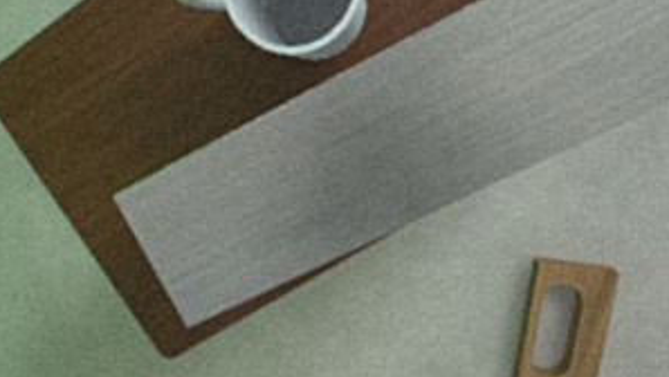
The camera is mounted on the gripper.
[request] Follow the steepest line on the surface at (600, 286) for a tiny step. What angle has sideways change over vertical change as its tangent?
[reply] ~90°
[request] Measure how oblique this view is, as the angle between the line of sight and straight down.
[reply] ~11°
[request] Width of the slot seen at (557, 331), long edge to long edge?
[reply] ~0.025 m
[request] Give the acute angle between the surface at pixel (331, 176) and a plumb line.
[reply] ~90°
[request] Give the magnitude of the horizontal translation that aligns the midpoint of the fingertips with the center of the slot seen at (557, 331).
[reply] ~0.161 m
